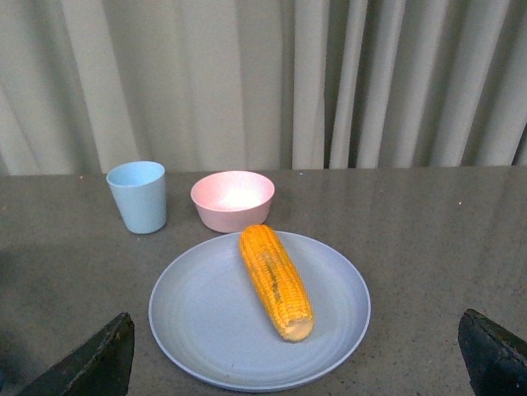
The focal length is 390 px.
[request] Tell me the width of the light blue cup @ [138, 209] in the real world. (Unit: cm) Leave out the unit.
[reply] 6.5
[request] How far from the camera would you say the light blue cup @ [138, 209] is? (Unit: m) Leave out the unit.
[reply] 0.517
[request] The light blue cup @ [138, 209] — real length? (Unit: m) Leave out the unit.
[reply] 0.100
